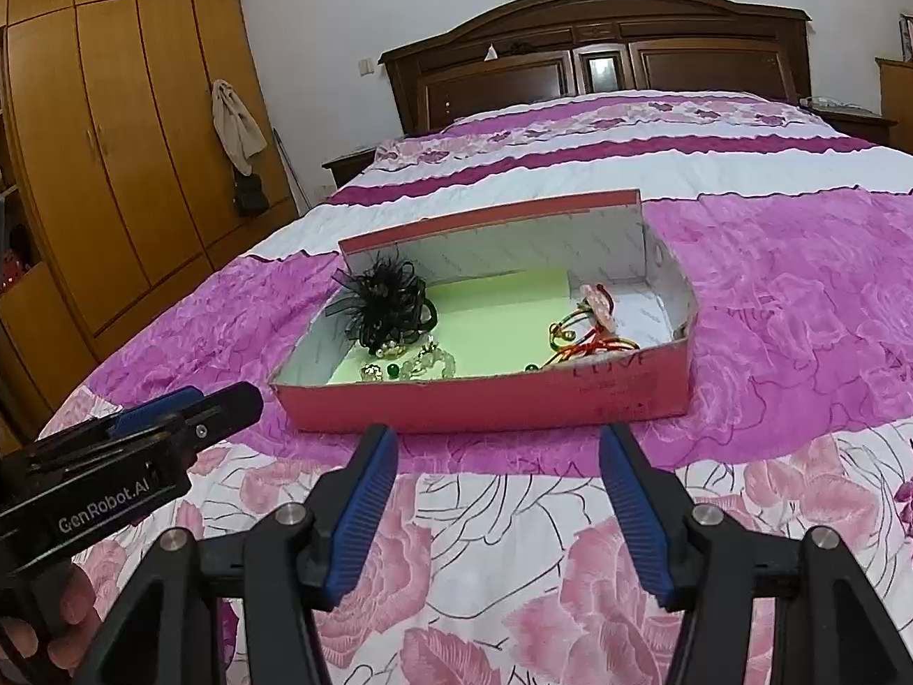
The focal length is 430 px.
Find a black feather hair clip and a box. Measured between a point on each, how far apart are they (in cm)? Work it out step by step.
Black feather hair clip: pixel (388, 306), depth ≈ 34.6 cm
Box: pixel (597, 237), depth ≈ 33.5 cm
Difference across the image ≈ 18.0 cm
Depth difference = 34.6 - 33.5 = 1.1 cm
Straight-line distance = √(difference across the image² + depth difference²) = √(18.0² + 1.1²) = 18.0 cm
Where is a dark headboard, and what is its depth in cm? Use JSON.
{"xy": [590, 38], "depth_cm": 154.6}
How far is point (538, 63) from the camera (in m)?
1.614
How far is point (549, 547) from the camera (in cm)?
17.8
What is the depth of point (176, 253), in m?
1.604
